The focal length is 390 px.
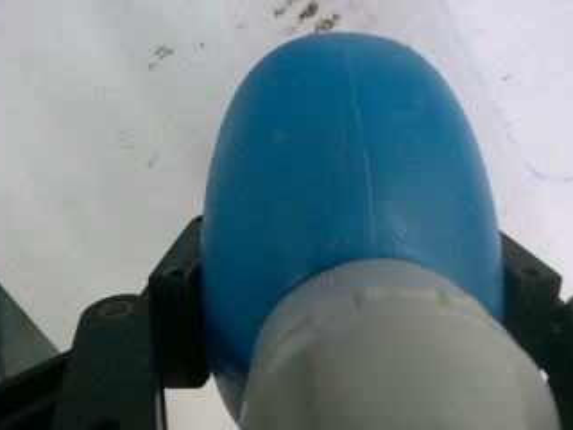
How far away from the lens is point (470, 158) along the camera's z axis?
0.079 metres

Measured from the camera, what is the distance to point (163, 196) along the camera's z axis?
226mm

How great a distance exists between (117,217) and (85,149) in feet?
0.137

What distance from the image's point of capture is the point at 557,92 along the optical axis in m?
0.209

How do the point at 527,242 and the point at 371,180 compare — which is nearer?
the point at 371,180

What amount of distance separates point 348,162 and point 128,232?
19.1 centimetres

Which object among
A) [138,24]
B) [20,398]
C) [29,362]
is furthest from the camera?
[29,362]

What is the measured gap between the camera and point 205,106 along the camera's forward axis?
0.215m

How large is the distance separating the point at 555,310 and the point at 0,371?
411mm

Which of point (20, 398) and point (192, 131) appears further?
point (192, 131)

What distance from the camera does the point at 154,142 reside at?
219 millimetres

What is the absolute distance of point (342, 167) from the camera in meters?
0.071

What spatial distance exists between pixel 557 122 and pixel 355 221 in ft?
0.680

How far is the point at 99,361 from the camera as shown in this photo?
61 millimetres

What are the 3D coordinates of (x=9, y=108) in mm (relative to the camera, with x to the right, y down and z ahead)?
(-152, -59, 217)

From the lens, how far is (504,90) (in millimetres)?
210

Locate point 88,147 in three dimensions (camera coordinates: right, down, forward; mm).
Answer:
(-111, -38, 221)

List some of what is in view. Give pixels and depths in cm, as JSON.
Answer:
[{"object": "bottle", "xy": [350, 180], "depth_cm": 7.1}, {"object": "white cap", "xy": [394, 359], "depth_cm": 4.7}]
